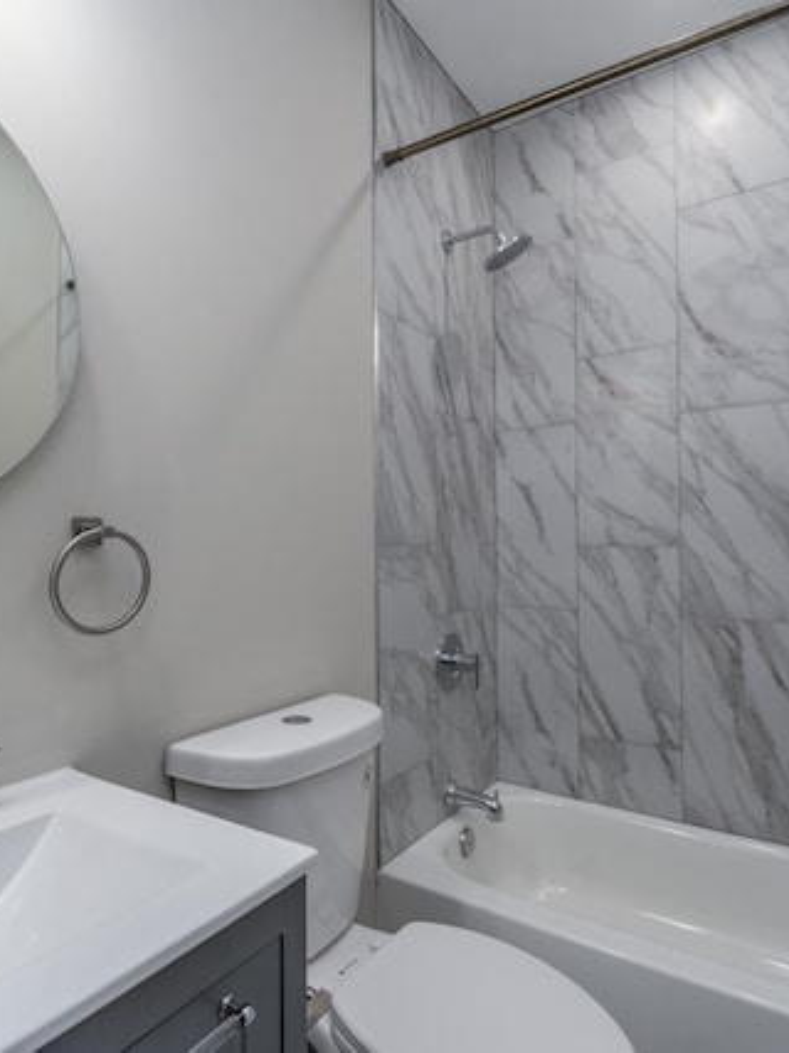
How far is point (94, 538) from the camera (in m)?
1.007
